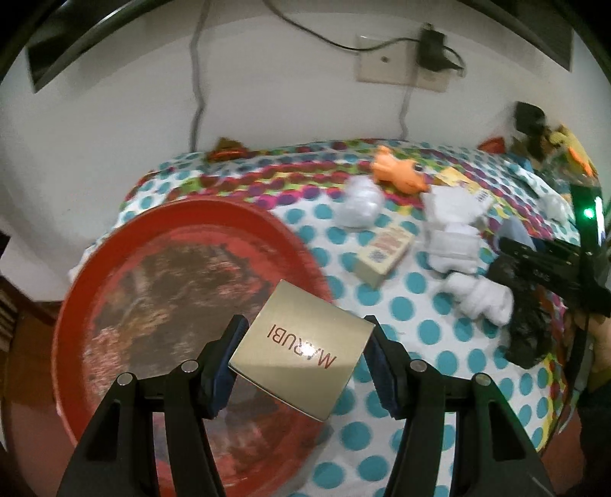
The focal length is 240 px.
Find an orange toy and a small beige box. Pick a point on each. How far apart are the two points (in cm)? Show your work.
Orange toy: at (399, 172), depth ≈ 26.2 cm
Small beige box: at (386, 250), depth ≈ 20.3 cm
Gap across the image ≈ 11.0 cm
Depth gap = 26.2 − 20.3 = 5.9 cm
Total distance = √(gap across the image² + depth gap²) = √(11.0² + 5.9²) = 12.5 cm
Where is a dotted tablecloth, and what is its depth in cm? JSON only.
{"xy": [412, 306], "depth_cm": 20.0}
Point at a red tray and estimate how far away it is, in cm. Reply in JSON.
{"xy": [115, 275], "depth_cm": 23.9}
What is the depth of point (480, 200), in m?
0.237
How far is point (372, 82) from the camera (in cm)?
28.9
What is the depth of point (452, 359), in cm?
16.6
